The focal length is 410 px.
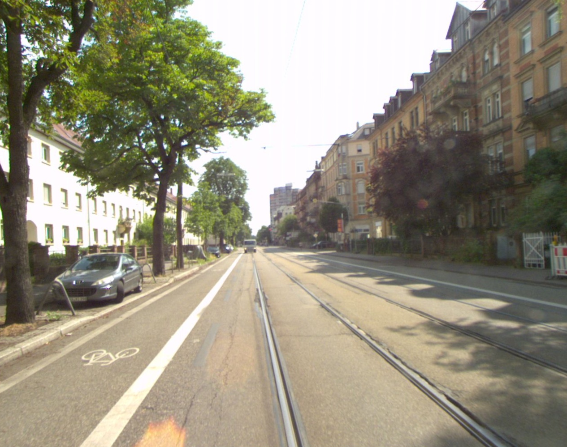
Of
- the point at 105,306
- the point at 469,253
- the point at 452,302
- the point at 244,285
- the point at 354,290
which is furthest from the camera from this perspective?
the point at 469,253

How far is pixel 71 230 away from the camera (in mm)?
31961

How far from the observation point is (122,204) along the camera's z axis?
4557 cm

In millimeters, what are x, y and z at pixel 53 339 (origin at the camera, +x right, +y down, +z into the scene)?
(-4259, 2138, 7038)

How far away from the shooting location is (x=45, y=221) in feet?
91.7

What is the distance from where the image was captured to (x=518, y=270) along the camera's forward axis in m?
17.9

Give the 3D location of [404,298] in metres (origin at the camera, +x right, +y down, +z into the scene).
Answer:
(3.17, 2.04, 11.17)

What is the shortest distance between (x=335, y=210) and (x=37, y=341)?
216 ft

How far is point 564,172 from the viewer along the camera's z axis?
2204 centimetres

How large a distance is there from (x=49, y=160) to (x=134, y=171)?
14797 mm

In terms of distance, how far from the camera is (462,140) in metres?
25.4

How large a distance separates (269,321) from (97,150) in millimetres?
13741

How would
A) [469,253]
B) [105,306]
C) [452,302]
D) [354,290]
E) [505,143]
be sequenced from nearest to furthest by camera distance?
[452,302], [105,306], [354,290], [469,253], [505,143]

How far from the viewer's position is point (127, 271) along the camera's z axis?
480 inches

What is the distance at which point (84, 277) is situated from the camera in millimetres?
11047

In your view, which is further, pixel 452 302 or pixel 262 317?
pixel 452 302

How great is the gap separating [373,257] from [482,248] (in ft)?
37.7

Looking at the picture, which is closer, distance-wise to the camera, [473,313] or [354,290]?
[473,313]

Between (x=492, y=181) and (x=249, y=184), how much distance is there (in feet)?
143

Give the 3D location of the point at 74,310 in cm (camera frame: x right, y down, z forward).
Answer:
(-578, 241, 1061)

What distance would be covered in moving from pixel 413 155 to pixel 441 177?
360cm

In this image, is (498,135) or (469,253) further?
(498,135)

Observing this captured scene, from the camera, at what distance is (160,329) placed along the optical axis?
8.10 meters
